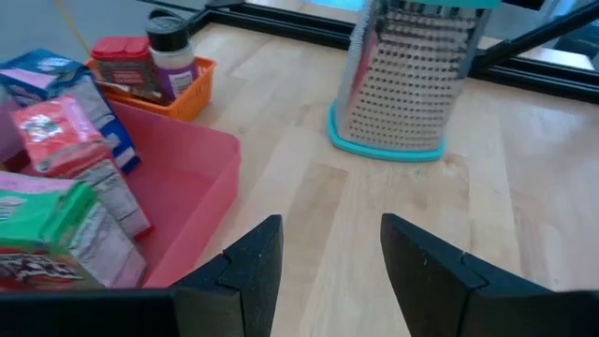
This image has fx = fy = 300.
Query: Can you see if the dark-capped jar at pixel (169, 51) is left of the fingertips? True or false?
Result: true
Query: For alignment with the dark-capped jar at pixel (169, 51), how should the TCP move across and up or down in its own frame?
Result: It's 16.0 cm left and 6.7 cm up.
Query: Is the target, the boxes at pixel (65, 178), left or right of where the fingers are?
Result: I'd say left.
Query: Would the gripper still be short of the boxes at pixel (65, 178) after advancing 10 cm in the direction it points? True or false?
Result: false
